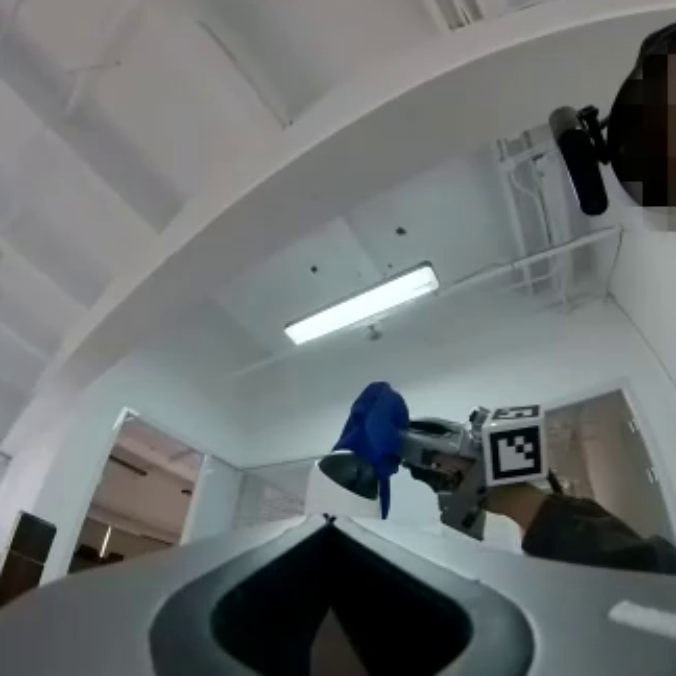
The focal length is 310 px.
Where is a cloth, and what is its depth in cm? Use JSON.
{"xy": [378, 430], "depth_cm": 34.4}
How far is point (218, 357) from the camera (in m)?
3.437
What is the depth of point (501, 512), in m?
0.310
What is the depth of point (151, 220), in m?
2.239
